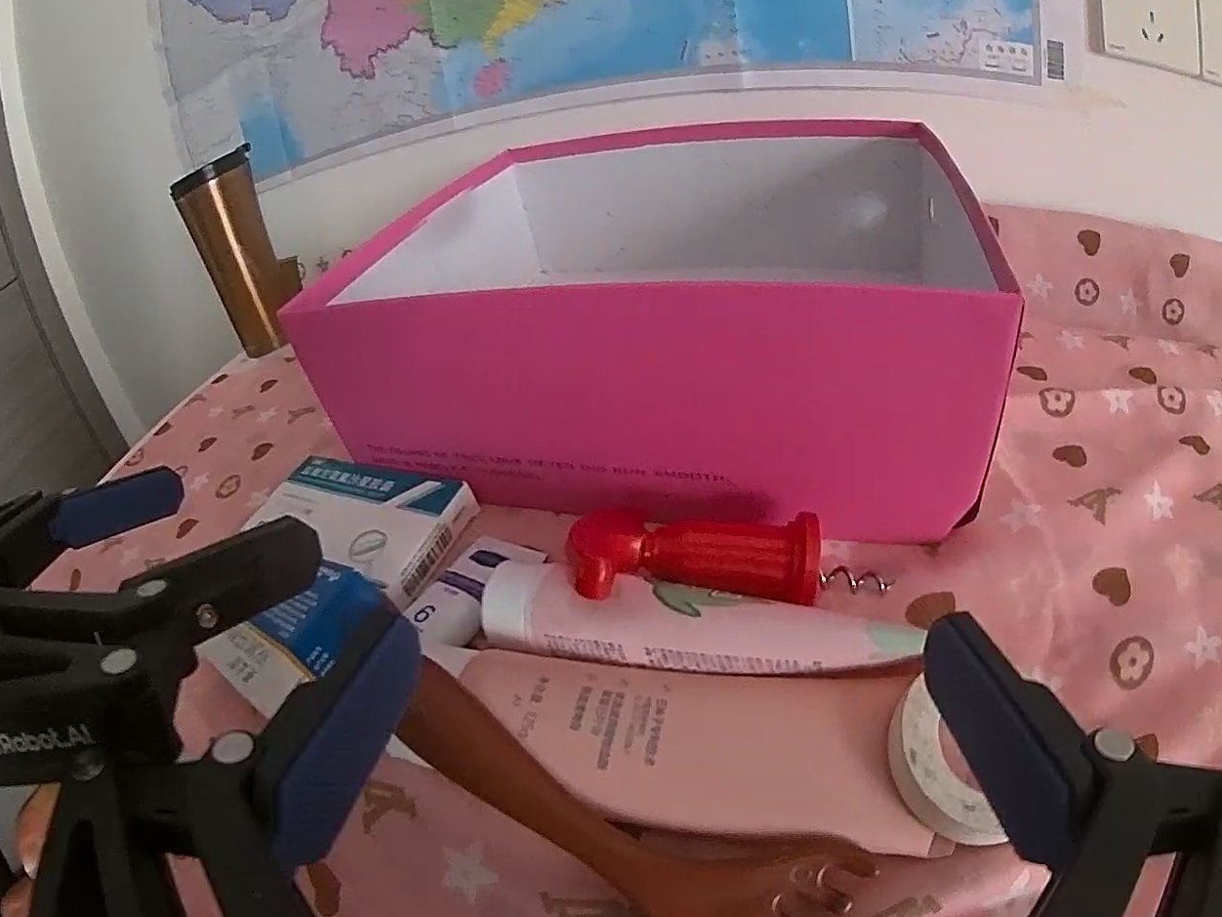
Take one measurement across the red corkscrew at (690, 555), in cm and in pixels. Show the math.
Real size ≈ 7.6 cm
Endpoints: (567, 553), (820, 559)
Apparent size = √((820 - 567)² + (559 - 553)²) = 253 px
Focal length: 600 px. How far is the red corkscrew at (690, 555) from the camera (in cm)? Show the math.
Depth = focal length · real size / apparent size = 600 · 7.6 / 253 = 18.0 cm
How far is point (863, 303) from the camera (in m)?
0.15
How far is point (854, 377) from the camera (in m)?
0.17
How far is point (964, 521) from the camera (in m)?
0.20
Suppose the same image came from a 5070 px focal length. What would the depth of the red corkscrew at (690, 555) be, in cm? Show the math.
Depth = focal length · real size / apparent size = 5070 · 7.6 / 253 = 152.3 cm
